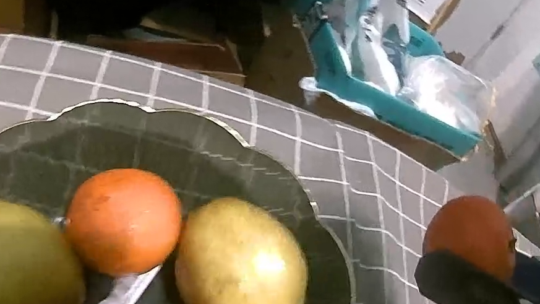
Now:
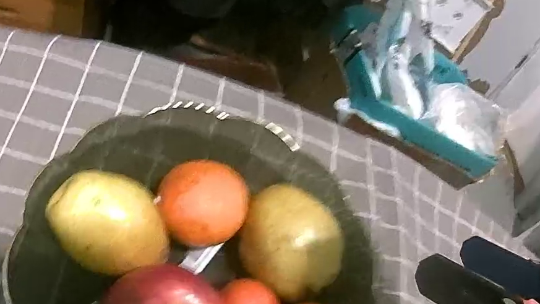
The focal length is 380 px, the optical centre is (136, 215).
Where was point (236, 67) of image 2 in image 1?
[188, 49]
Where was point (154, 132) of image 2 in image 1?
[72, 136]
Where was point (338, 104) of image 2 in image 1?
[304, 84]
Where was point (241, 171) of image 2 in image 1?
[174, 178]
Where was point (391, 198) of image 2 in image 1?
[369, 194]
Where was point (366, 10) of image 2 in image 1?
out of view
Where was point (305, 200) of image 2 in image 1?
[257, 214]
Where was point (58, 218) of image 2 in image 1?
out of view
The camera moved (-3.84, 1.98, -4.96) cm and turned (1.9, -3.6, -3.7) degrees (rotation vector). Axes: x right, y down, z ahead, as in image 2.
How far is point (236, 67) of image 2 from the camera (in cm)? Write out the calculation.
Same point in image 1: (188, 49)
Lens distortion: too large to triangulate
Depth by eye ≈ 70.4 cm
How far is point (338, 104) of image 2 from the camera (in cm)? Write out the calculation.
Same point in image 1: (304, 84)
Lens distortion: too large to triangulate
Depth by eye ≈ 47.3 cm
